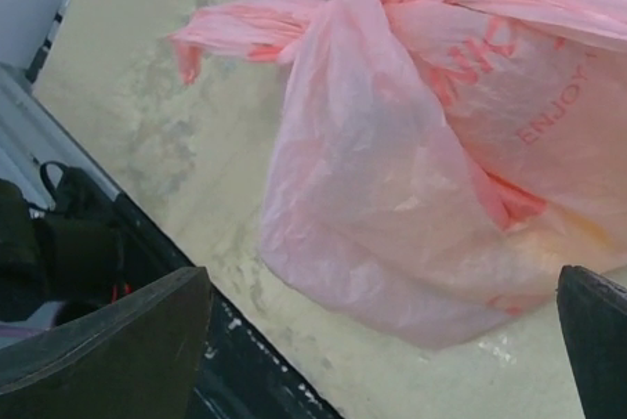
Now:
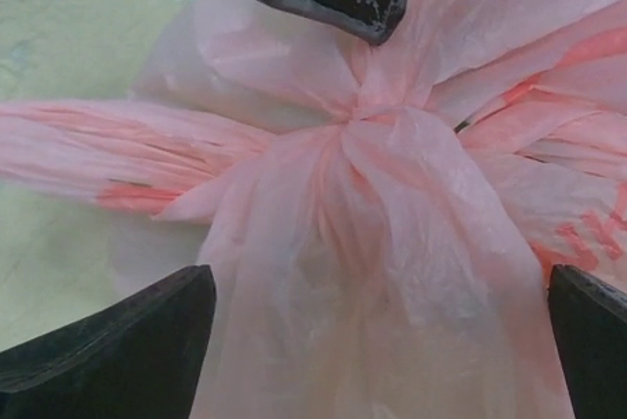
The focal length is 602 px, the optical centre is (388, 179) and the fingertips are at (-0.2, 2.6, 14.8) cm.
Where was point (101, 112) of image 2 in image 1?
[254, 4]
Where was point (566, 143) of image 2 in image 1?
out of view
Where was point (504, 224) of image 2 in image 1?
[395, 52]
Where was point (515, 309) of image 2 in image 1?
[399, 100]
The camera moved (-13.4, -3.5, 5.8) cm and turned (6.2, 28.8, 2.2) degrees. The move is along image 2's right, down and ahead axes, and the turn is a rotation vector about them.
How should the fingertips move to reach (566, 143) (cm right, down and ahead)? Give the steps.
Same point in image 1: out of view, so can't triangulate
Estimated depth ≈ 15.6 cm
Right of the camera = (x - centre x) * depth / focal length = (566 - 388) * 15.6 / 602 = 4.6 cm
Down from the camera = (y - centre y) * depth / focal length = (143 - 179) * 15.6 / 602 = -0.9 cm
From the fingertips = (right, down, depth) - fingertips = (4.6, -0.9, 15.6) - (-0.2, 2.6, 14.8) = (4.8, -3.5, 0.8) cm
Between the fingers? no
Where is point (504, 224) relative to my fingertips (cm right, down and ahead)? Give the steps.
Same point in image 1: (395, 52)
Lens distortion: small
Corrected for the turn = (395, 52) rotated by (-6.2, -28.8, -2.2) degrees = (64, 114)
Parallax in x = 64 - 504 = -440 px
Pixels from centre = 64 - 388 = -324 px
Depth = (focal length * move right - pixels from centre * move ahead) / parallax = (602 * (-13.4) - (-324) * 5.8) / (-440) = (-8066.8 - (-1879.2)) / (-440) = -6187.6 / (-440) = 14.1 cm
Right of the camera = (x - centre x) * depth / focal length = (504 - 388) * 14.1 / 602 = 2.7 cm
Down from the camera = (y - centre y) * depth / focal length = (224 - 179) * 14.1 / 602 = 1.1 cm
From the fingertips = (right, down, depth) - fingertips = (2.7, 1.1, 14.1) - (-0.2, 2.6, 14.8) = (2.9, -1.5, -0.7) cm
Between the fingers? maybe
